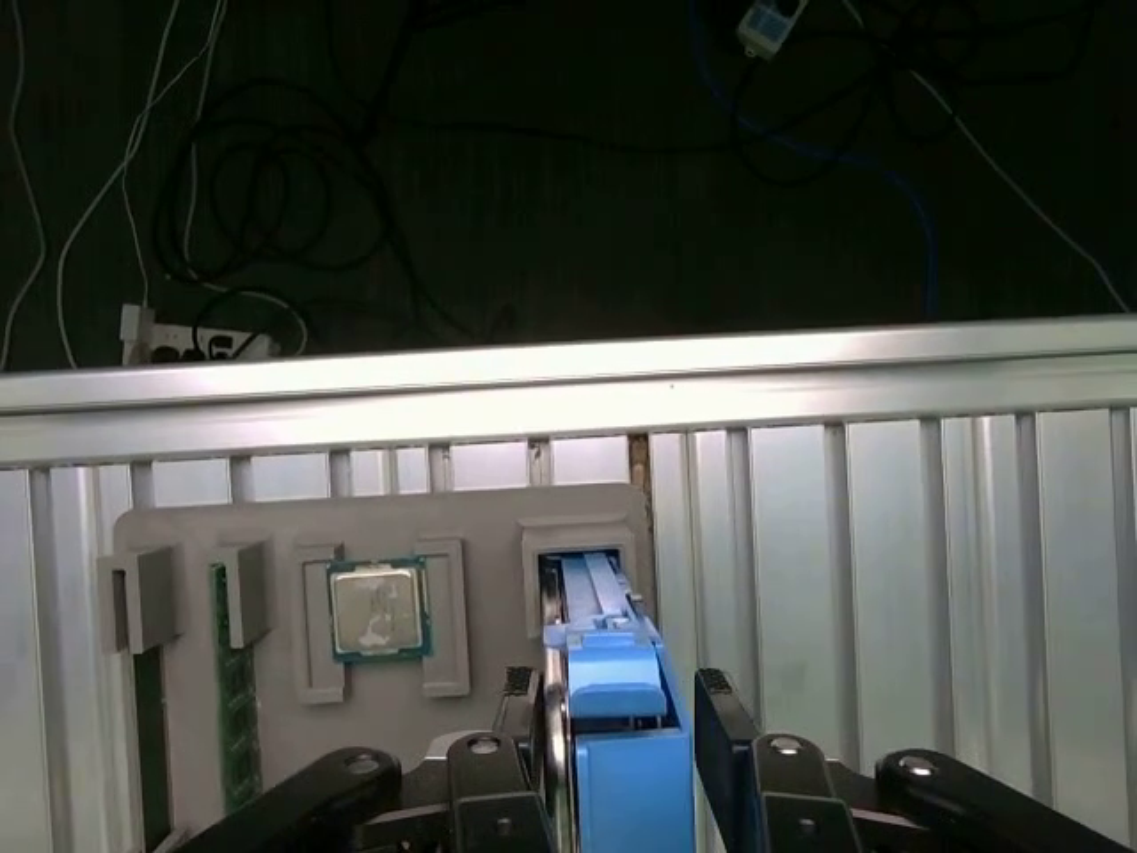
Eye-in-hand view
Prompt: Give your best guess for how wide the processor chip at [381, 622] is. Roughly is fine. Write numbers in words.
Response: Three centimetres.

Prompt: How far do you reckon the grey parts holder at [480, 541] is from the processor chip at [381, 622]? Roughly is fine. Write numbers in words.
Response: Five centimetres.

